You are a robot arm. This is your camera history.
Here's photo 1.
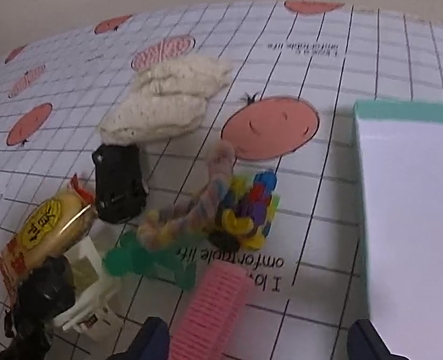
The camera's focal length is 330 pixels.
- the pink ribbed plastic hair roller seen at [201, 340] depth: 134mm
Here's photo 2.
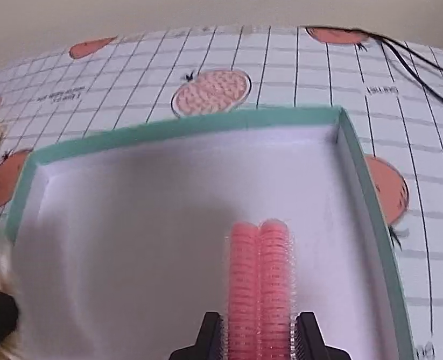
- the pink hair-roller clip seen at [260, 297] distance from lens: 106mm
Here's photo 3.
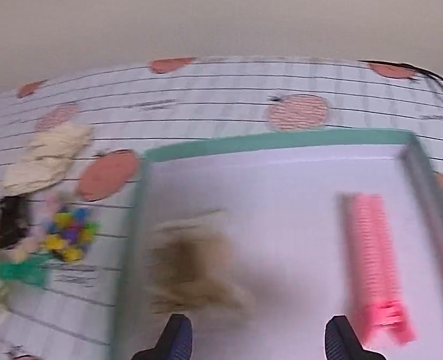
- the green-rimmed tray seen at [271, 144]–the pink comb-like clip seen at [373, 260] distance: 128mm
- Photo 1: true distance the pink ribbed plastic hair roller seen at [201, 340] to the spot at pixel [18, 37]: 731mm
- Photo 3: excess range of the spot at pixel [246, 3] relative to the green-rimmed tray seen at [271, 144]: 128mm
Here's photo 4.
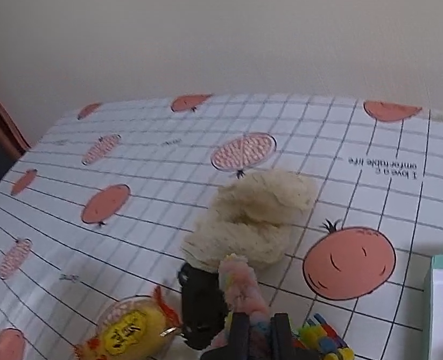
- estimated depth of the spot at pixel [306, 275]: 230mm
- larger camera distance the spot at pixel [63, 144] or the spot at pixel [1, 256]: the spot at pixel [63, 144]
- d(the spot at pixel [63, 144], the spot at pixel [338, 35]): 510mm
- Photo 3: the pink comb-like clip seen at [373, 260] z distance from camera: 181mm
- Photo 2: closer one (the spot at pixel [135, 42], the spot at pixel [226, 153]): the spot at pixel [226, 153]
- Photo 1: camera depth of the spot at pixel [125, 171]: 209mm
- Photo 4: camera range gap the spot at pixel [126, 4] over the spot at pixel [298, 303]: 290mm
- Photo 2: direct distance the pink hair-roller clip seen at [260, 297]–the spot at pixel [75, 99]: 289mm
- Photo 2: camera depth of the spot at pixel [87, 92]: 312mm
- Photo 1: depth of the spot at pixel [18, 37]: 573mm
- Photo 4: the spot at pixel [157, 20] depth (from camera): 488mm
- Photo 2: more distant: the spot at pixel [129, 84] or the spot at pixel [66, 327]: the spot at pixel [129, 84]
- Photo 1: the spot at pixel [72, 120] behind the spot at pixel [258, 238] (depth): 151mm
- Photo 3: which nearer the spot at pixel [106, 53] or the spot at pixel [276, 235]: the spot at pixel [276, 235]
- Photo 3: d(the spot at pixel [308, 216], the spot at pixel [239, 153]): 79mm
